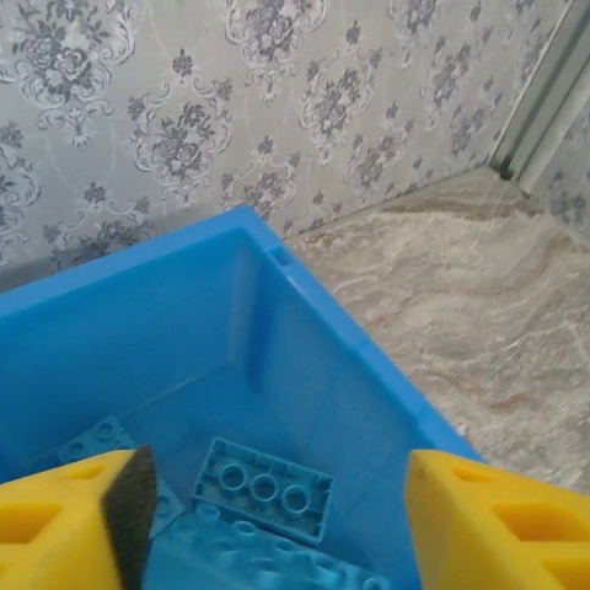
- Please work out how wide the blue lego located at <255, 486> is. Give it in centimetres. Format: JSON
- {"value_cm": 3}
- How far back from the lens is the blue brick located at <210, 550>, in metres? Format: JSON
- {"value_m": 0.20}
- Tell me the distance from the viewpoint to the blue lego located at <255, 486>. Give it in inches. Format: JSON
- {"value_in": 9}
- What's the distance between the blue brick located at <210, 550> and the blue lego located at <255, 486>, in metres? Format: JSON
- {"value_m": 0.04}
